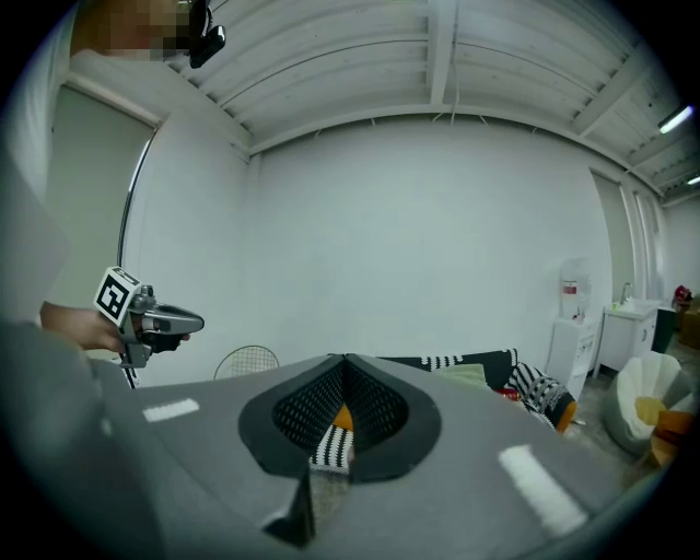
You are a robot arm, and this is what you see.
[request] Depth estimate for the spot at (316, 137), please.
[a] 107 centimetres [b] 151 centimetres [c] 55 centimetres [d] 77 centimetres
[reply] b
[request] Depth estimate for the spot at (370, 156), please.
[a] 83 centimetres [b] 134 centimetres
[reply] b
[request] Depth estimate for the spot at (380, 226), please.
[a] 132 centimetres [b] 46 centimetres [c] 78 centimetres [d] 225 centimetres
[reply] a
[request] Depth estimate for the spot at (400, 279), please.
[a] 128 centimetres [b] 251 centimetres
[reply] a
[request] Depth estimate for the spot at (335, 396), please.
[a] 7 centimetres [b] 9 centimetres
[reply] b
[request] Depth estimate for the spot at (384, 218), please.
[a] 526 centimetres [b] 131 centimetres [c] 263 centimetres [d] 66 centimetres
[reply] b
